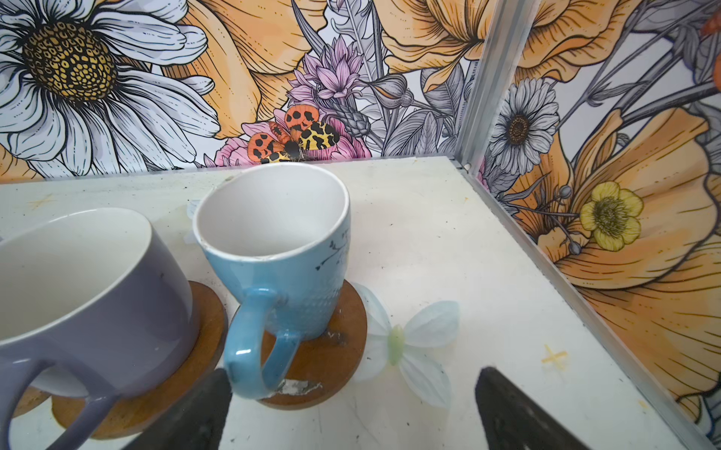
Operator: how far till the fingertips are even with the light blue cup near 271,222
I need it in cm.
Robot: 10.4
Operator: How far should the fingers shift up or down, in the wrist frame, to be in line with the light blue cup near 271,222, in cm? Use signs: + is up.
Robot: 1.6
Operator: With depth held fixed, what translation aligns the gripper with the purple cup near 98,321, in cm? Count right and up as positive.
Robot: -12.1, 0.0
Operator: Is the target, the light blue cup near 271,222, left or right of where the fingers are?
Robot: left
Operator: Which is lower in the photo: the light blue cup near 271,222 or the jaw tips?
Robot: the jaw tips
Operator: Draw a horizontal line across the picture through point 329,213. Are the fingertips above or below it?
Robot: below
